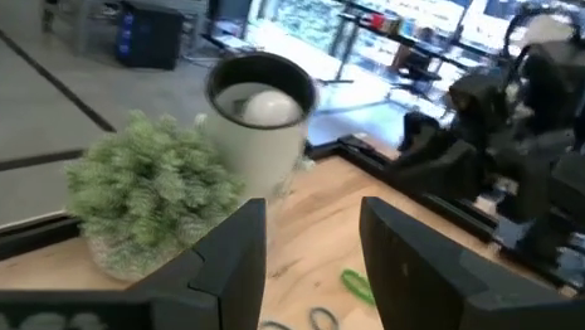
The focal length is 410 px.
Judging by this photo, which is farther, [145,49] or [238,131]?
[145,49]

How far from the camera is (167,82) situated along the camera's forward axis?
3244mm

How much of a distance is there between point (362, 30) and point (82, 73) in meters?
2.758

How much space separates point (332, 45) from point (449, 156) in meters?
4.373

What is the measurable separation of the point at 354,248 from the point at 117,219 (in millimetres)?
316

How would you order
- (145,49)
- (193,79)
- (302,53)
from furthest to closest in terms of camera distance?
(302,53) > (193,79) > (145,49)

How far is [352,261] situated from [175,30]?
10.462 ft

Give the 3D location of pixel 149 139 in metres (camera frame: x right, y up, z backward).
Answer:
(-0.117, 0.021, -0.329)

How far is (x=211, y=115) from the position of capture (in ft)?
1.211

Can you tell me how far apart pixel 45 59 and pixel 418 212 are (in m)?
3.123

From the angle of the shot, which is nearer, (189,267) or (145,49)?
(189,267)

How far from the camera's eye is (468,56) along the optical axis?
387.2 centimetres

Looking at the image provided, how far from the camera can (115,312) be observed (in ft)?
0.116

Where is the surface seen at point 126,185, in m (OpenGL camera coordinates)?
(-0.128, -0.016, -0.310)

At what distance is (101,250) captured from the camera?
1.097ft

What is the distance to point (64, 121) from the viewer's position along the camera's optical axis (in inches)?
89.91

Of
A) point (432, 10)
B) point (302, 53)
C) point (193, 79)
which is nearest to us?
point (193, 79)

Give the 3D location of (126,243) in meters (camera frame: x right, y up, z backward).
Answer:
(-0.126, -0.060, -0.308)

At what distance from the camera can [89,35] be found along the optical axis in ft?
11.274

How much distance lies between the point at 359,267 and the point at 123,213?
0.968 ft

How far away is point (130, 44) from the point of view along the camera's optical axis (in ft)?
10.258

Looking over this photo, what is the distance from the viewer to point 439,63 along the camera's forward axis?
3.905m
